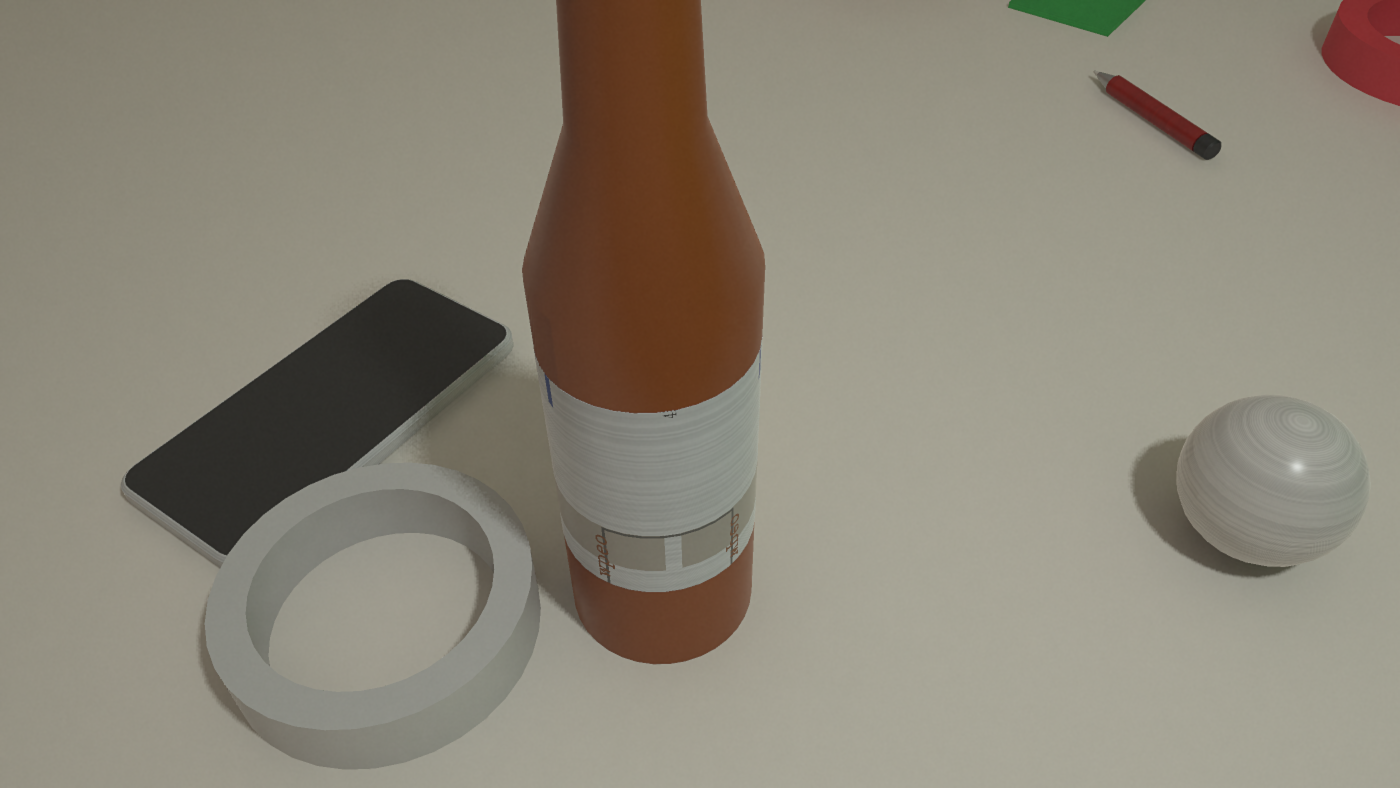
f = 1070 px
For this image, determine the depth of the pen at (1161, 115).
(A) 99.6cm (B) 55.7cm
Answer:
B
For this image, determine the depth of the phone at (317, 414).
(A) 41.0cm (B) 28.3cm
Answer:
A
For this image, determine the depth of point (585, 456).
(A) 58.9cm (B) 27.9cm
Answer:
B
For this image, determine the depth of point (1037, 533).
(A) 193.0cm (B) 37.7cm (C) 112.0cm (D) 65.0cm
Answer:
B
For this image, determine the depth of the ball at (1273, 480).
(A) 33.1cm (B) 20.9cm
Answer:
A
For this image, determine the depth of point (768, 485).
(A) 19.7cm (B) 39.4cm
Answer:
B
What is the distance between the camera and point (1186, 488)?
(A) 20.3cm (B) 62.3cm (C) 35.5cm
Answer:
C
